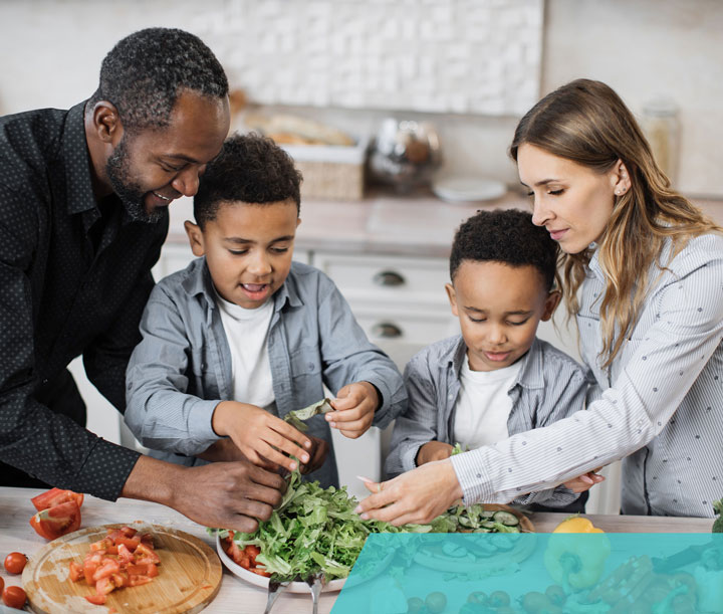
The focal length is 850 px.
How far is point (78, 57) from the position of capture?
11.1 feet

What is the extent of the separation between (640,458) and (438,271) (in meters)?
1.32

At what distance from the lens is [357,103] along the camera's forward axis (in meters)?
3.29

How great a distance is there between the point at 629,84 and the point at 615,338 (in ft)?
6.44

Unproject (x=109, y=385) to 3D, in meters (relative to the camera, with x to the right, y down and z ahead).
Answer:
(-0.52, 0.16, 1.76)

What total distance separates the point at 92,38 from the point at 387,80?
1174 mm

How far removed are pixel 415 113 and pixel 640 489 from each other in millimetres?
2078

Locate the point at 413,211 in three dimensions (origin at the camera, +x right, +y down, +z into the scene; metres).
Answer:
(0.19, -0.35, 3.10)

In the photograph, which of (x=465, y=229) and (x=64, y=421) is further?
(x=465, y=229)

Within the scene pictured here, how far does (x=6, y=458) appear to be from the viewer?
1.35 m

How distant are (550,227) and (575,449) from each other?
15.8 inches

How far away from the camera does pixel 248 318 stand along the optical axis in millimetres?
1673

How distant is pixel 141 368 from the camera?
5.08 feet

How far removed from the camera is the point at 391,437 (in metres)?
1.79

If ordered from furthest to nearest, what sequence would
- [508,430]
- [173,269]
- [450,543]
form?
[173,269], [508,430], [450,543]

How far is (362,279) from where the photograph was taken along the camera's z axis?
2887 millimetres

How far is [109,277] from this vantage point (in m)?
1.65

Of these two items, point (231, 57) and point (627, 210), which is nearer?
point (627, 210)

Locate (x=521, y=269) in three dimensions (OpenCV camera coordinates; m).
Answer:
(0.30, -0.07, 1.59)

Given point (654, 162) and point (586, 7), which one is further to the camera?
point (586, 7)

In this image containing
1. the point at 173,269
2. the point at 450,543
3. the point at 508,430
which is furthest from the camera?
the point at 173,269

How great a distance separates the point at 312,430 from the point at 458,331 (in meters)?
1.29

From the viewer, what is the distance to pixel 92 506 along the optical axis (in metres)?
1.48
